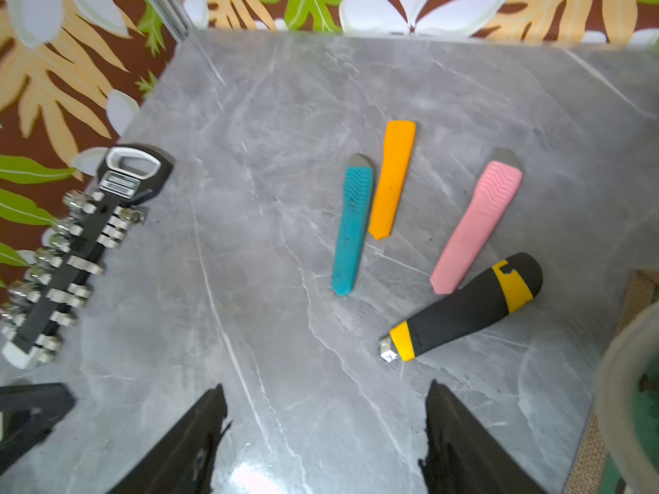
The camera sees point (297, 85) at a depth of 41.8 cm.
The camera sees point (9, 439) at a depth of 13.6 cm.
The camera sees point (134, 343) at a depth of 33.2 cm.
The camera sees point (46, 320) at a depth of 35.5 cm.
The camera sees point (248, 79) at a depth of 44.7 cm.
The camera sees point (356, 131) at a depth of 36.4 cm.
